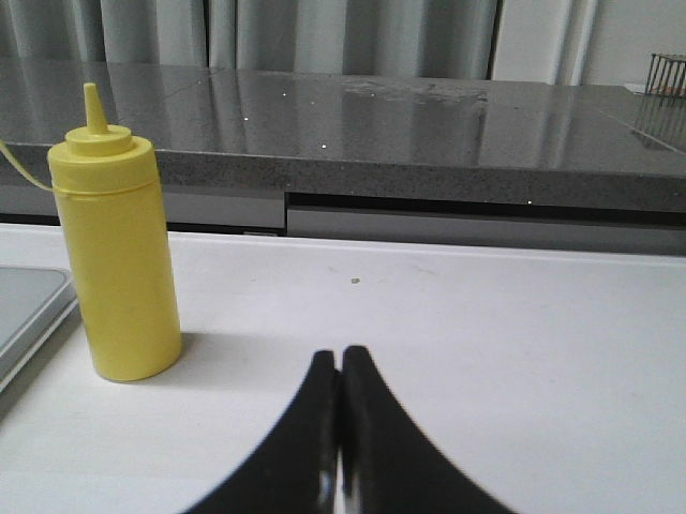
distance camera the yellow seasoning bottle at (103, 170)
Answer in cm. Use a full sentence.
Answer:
Looking through the camera, the yellow seasoning bottle at (103, 170) is about 30.6 centimetres away.
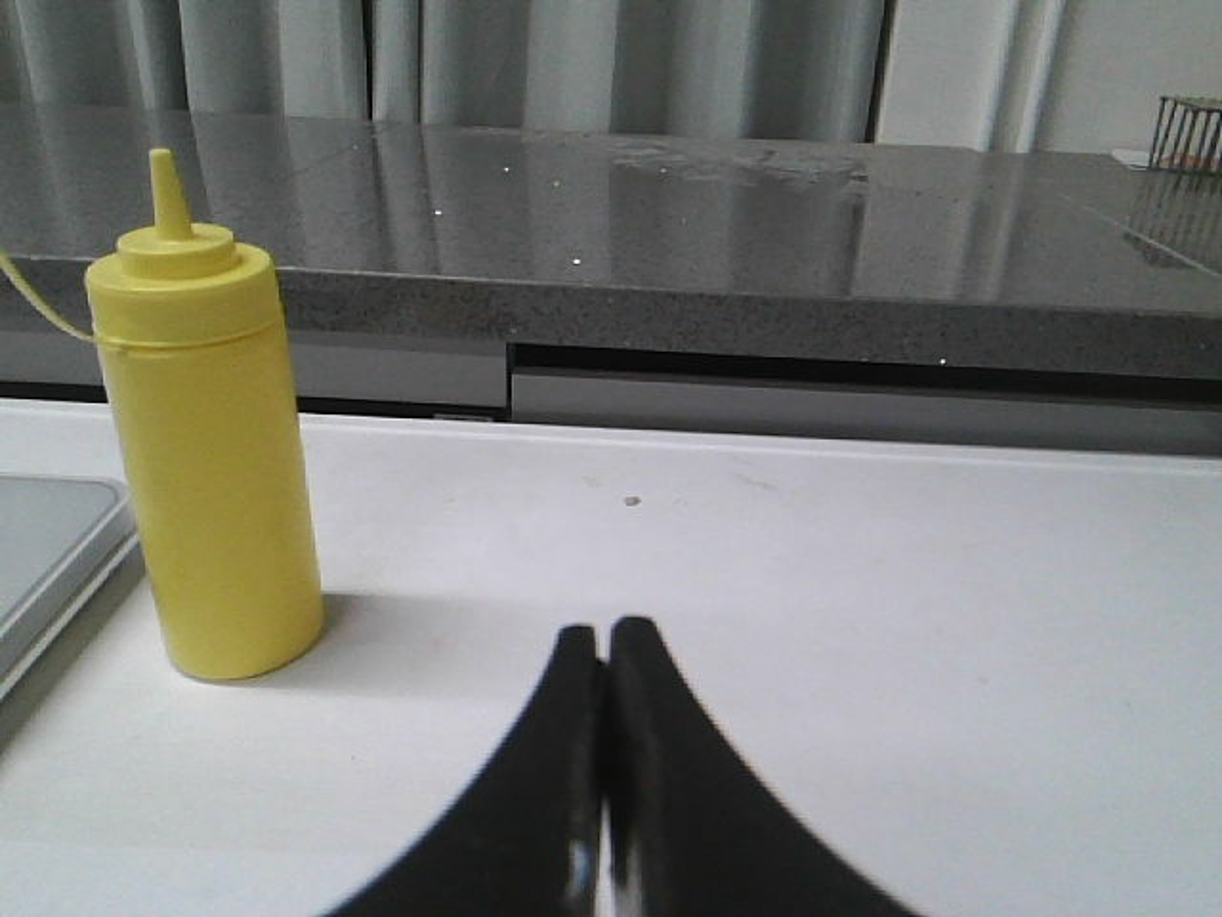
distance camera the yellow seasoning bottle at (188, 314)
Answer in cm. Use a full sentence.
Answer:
Looking through the camera, the yellow seasoning bottle at (188, 314) is about 30.6 centimetres away.
